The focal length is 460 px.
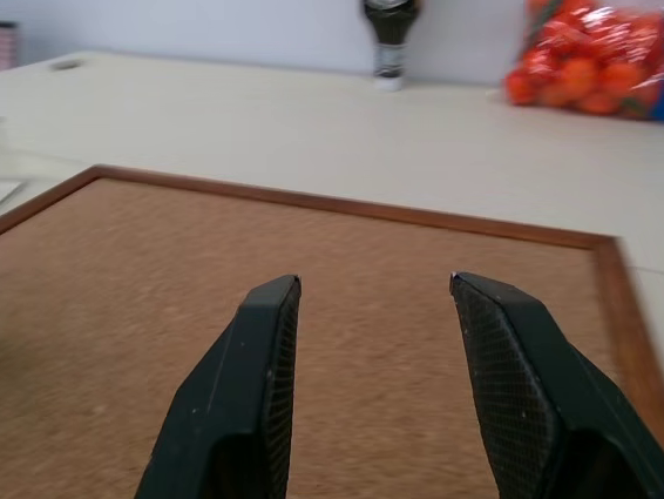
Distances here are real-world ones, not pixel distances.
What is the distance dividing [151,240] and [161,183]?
0.08m

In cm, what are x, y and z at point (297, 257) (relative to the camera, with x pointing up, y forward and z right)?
(-0.5, 26.4, -2.0)

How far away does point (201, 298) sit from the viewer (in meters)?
0.23

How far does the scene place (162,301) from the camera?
23.3cm

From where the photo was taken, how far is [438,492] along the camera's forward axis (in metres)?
0.15

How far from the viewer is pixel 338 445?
164 mm

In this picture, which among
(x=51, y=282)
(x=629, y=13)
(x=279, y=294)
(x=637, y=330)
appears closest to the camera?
(x=279, y=294)

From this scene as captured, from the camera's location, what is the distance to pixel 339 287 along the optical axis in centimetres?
24.1

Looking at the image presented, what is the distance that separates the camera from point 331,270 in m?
0.25

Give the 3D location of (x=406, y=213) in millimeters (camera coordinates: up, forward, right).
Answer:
(24, 305, 49)

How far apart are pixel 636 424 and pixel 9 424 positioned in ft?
0.66

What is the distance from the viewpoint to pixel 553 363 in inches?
2.58

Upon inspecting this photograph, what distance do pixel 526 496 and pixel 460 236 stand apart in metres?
0.23

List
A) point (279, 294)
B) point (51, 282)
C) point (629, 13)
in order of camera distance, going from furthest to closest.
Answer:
1. point (629, 13)
2. point (51, 282)
3. point (279, 294)

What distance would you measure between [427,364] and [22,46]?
987mm

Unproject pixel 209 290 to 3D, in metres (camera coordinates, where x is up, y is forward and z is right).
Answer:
(-0.021, 0.239, -0.063)

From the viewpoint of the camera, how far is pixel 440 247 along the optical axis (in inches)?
10.72

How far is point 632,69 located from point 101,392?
54.0 cm

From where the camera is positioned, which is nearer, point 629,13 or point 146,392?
point 146,392

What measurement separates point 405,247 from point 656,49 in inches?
15.03

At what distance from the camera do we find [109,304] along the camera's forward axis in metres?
0.23

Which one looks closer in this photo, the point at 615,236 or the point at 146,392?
the point at 146,392
